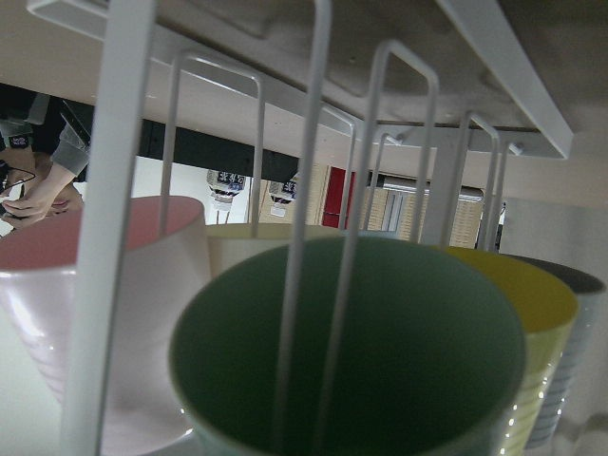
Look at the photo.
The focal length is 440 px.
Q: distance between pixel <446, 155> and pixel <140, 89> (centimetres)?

22 centimetres

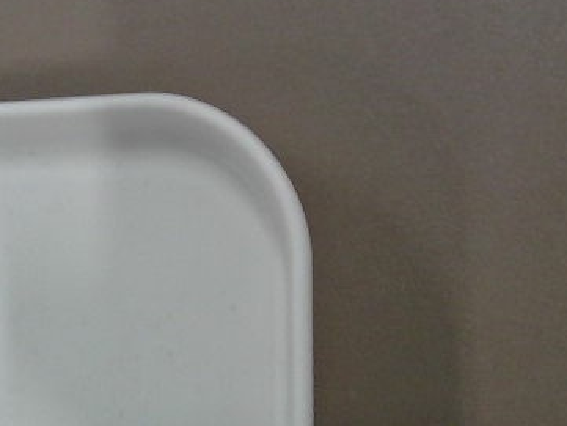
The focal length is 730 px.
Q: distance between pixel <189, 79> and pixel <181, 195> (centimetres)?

3 centimetres

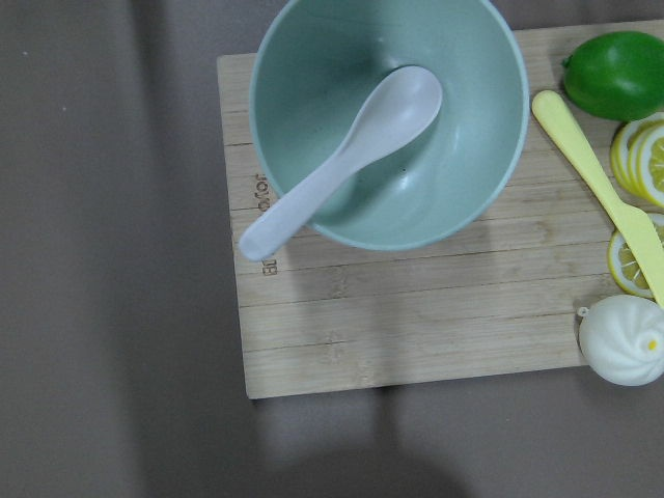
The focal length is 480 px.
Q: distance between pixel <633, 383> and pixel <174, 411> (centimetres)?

31 centimetres

